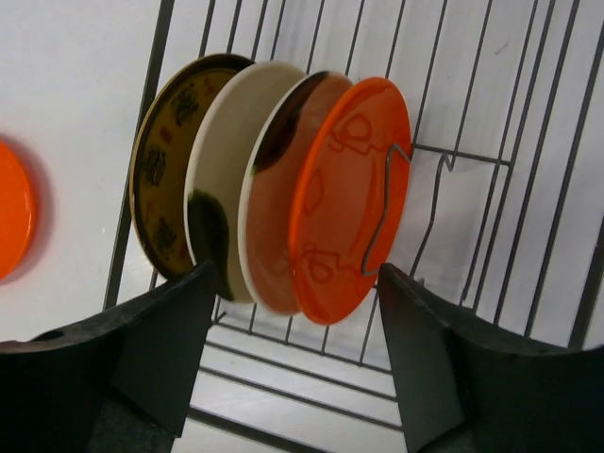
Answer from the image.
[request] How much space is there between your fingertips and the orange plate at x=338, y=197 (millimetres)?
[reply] approx. 60 mm
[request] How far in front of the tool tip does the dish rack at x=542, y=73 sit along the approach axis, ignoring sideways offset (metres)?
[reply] approx. 0.184 m
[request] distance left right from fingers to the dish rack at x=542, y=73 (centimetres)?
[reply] right: 17.9 cm
